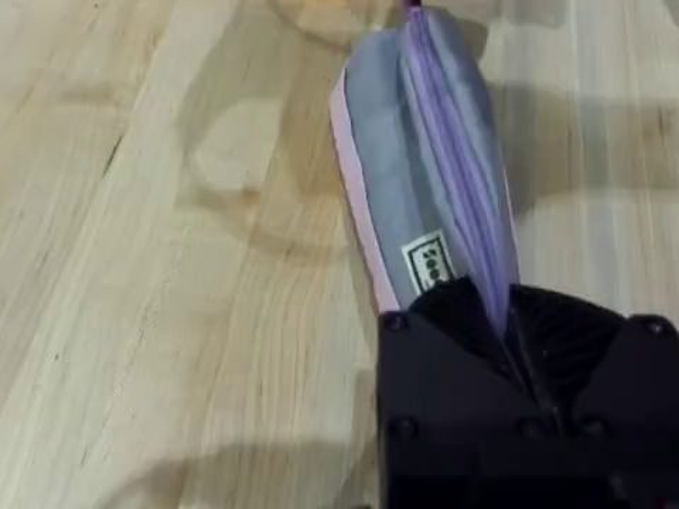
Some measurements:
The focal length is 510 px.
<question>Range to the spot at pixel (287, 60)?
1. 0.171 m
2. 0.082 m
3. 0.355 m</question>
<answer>3. 0.355 m</answer>
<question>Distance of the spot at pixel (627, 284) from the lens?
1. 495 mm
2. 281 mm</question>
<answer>2. 281 mm</answer>
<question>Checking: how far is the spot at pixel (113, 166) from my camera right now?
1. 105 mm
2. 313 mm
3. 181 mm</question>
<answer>2. 313 mm</answer>
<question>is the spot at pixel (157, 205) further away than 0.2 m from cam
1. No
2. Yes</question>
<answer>2. Yes</answer>
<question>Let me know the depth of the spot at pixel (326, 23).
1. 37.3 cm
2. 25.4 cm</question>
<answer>1. 37.3 cm</answer>
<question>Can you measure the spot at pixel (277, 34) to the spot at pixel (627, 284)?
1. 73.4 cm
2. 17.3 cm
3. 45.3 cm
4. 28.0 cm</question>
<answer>4. 28.0 cm</answer>
